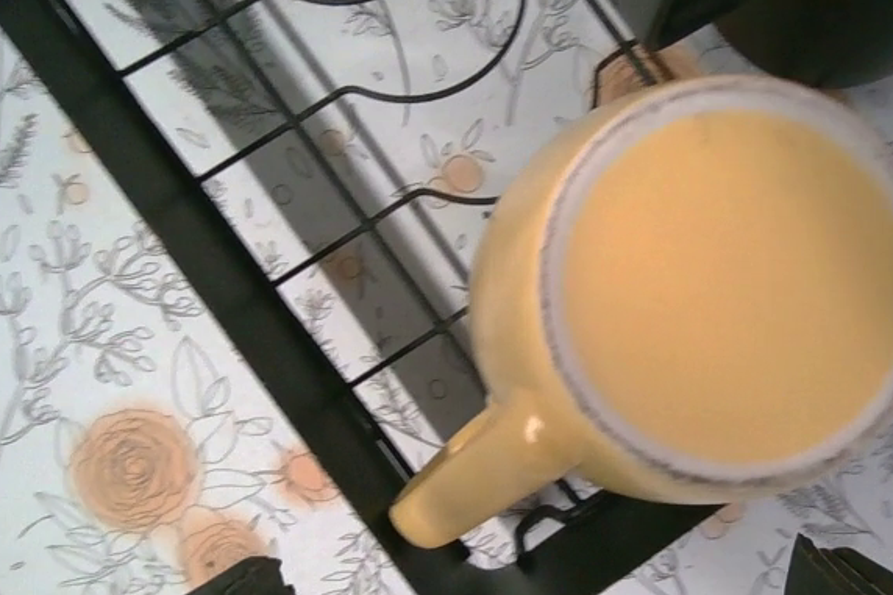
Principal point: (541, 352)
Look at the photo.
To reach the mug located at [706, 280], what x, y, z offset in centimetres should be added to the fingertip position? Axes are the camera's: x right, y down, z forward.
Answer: (2.0, -4.4, -0.5)
